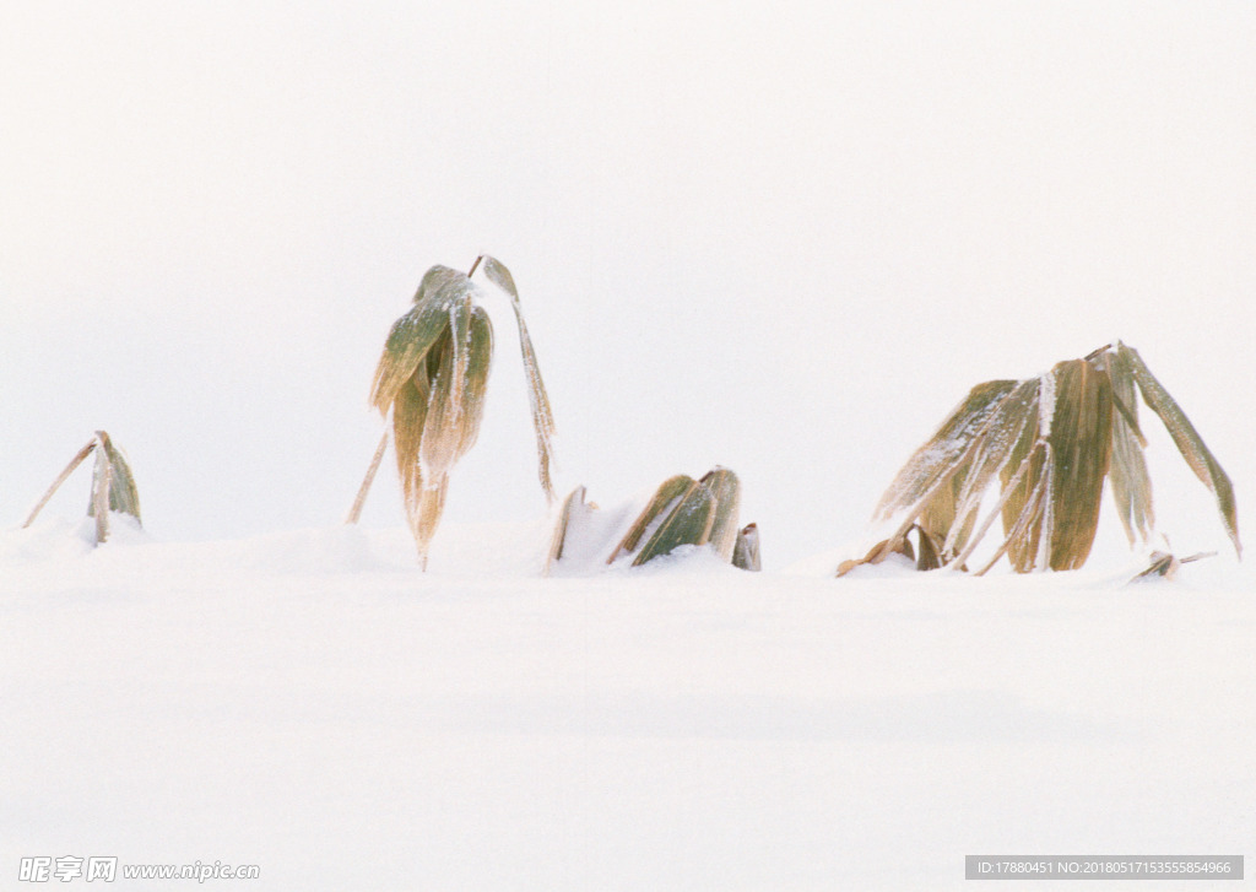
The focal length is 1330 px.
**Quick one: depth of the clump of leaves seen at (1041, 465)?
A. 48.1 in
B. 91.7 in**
A. 48.1 in

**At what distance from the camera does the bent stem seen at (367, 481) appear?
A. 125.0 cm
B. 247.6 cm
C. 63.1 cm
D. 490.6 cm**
A. 125.0 cm

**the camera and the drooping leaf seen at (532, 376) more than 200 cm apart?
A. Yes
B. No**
B. No

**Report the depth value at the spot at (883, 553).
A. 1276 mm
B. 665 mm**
A. 1276 mm

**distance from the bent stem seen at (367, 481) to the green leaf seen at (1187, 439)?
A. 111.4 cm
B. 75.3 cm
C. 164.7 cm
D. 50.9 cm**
B. 75.3 cm

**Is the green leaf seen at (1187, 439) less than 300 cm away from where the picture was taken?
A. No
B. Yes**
B. Yes

